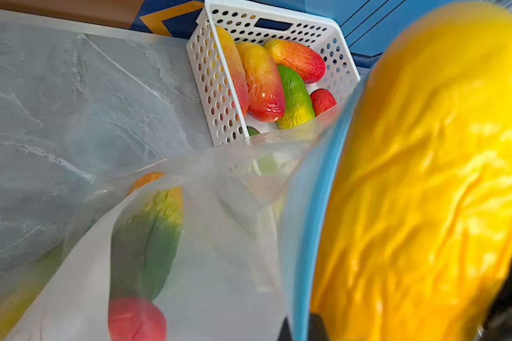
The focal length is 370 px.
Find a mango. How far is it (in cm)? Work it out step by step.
Location: (292, 54)
Opposite edges: (270, 40), (322, 75)
Span in the image = sqrt((322 - 270)^2 + (75 - 40)^2) = 63 px
Actual span ≈ 10.3 cm
Depth = focal length * actual span / span in the image = 370 * 10.3 / 63 = 60.5 cm
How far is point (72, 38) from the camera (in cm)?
40.5
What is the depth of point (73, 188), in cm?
34.7
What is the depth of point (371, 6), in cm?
61.2
